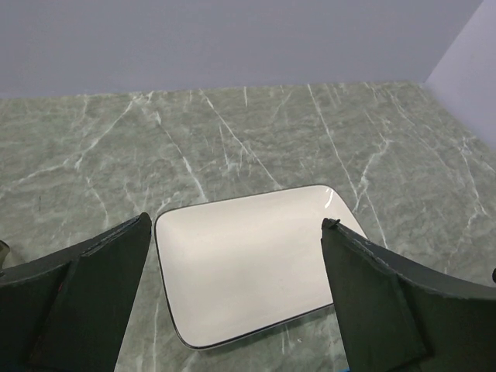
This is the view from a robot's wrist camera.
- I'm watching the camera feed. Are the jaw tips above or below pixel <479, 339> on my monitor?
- The jaw tips appear above pixel <479, 339> in the photo.
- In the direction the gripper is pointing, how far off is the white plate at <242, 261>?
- 0.075m in the pointing direction.
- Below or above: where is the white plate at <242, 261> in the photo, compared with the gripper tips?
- In the photo, the white plate at <242, 261> is below the gripper tips.
